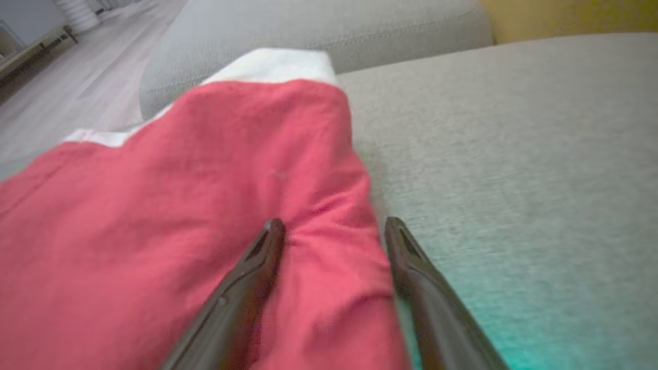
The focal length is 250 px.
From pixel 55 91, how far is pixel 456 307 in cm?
223.7

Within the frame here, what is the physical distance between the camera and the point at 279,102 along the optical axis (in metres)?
0.099

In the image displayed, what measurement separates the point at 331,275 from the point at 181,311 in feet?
0.149

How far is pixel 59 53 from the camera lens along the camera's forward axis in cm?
192.8

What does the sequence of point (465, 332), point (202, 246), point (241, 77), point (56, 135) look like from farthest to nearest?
1. point (56, 135)
2. point (241, 77)
3. point (202, 246)
4. point (465, 332)

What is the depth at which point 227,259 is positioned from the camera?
0.290ft

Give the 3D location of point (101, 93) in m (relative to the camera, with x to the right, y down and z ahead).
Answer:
(-1.155, -0.569, 1.235)

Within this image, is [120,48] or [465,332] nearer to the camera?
[465,332]

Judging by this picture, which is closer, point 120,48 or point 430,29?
point 430,29

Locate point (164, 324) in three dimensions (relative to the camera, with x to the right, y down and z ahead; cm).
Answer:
(-4.7, 3.3, 7.0)

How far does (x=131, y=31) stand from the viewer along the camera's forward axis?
1863 mm

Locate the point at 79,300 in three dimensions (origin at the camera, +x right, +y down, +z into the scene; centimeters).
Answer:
(-7.6, 2.9, 7.4)

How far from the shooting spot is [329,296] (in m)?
0.073

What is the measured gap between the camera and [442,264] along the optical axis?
0.296 feet

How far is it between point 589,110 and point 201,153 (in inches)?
7.74

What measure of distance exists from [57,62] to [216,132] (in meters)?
2.786

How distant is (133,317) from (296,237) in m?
0.054

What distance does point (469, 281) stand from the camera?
0.281ft

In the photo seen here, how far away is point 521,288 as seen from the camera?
0.082 meters

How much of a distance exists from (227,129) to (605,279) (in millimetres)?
143

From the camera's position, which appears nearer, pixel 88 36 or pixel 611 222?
pixel 611 222

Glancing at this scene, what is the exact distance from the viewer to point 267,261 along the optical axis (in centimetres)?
8.4

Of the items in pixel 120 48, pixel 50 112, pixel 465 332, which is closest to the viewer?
pixel 465 332
